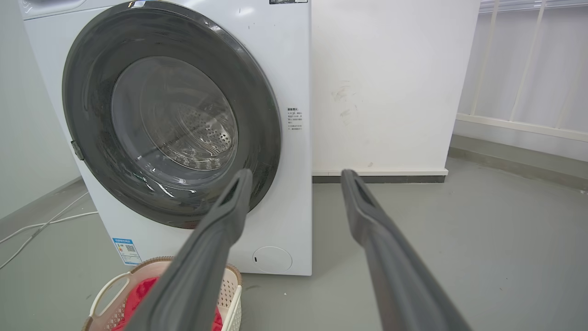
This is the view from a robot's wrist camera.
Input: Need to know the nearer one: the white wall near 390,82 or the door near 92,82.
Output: the door
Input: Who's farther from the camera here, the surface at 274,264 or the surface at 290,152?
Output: the surface at 274,264
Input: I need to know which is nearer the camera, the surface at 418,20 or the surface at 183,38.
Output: the surface at 183,38
